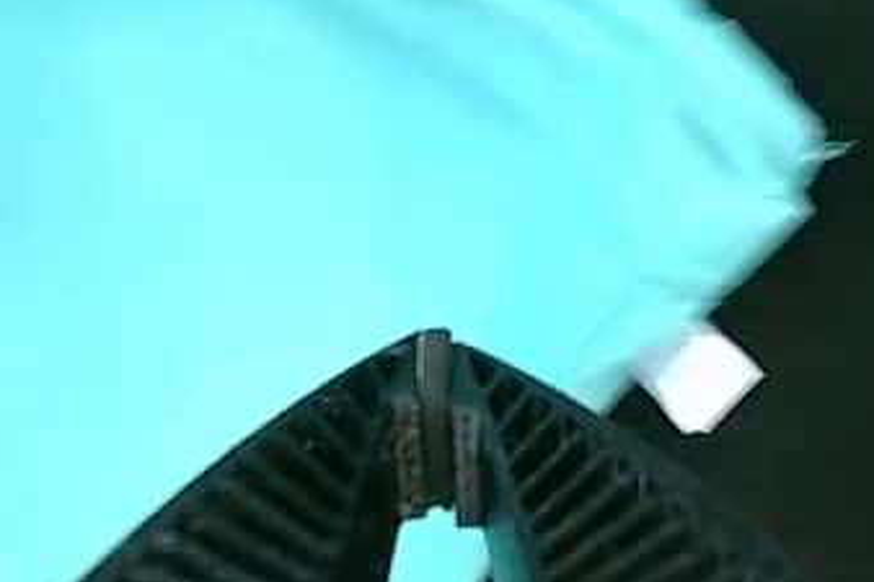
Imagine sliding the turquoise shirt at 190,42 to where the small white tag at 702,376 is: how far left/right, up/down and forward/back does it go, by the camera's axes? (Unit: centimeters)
right by 8.2 cm, down by 5.4 cm, forward by 0.7 cm
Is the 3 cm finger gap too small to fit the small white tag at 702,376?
no
